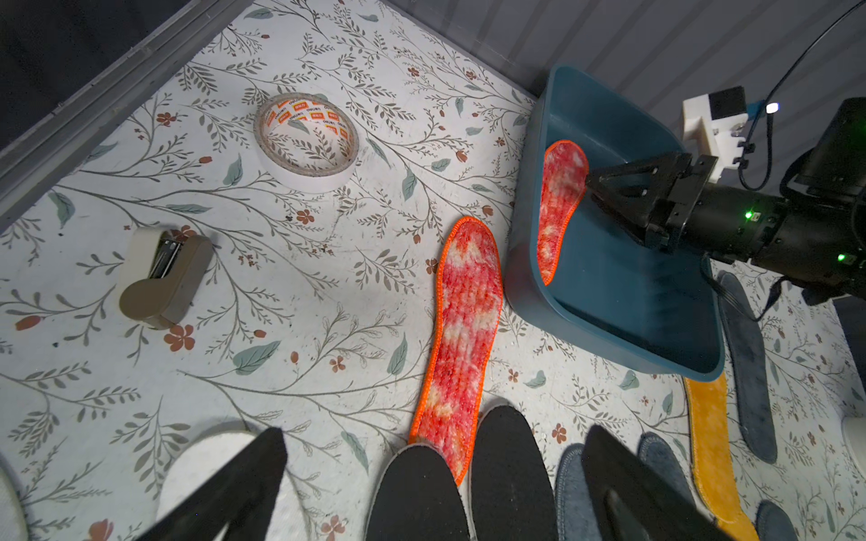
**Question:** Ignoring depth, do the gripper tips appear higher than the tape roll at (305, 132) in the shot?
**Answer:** No.

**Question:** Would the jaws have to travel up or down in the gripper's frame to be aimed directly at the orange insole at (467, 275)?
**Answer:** Down.

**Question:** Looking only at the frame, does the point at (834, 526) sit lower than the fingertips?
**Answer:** Yes.

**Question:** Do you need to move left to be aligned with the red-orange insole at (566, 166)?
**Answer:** No.

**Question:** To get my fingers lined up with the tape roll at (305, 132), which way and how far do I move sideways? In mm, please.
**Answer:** Left: 129 millimeters.

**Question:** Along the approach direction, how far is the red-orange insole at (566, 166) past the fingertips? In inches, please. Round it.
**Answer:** About 14 inches.

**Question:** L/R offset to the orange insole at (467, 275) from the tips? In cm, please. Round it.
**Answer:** Right: 4 centimeters.

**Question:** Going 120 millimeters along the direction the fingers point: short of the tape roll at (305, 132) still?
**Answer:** Yes.

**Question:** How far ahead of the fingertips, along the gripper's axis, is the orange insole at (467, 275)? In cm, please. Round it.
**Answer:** About 21 centimeters.

